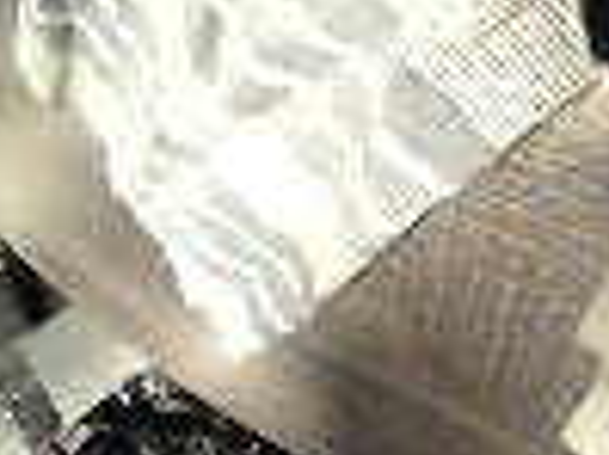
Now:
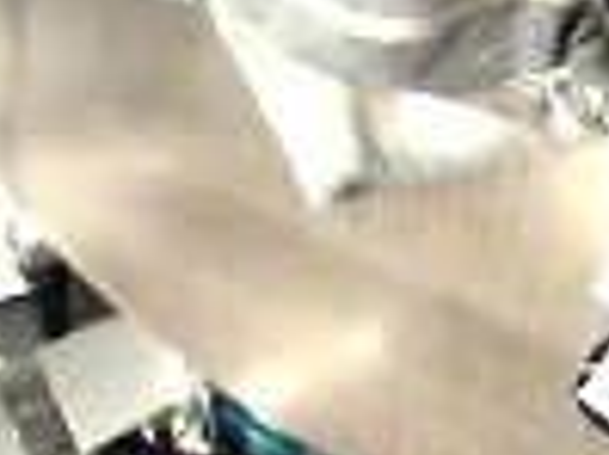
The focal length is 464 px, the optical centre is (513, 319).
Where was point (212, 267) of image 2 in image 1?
[136, 287]
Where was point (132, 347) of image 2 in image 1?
[94, 336]
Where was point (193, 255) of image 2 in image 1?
[123, 278]
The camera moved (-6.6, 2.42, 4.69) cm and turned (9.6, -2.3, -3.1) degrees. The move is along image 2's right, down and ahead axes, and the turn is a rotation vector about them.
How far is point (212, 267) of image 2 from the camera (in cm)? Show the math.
In image 1: (136, 287)
Lens distortion: too large to triangulate
Depth by eye ≈ 14.1 cm
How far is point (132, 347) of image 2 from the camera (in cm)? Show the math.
In image 1: (94, 336)
Lens distortion: too large to triangulate
Depth by eye ≈ 32.2 cm
